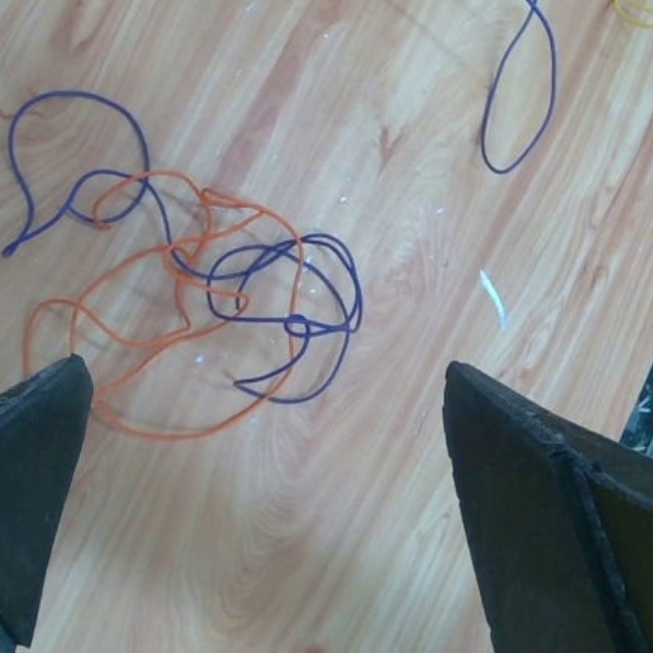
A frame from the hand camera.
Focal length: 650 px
Q1. Estimate the straight-line distance from the gripper tips to the small white scrap seen at column 485, row 280. Tell me briefly.
A1. Looks like 23 centimetres.

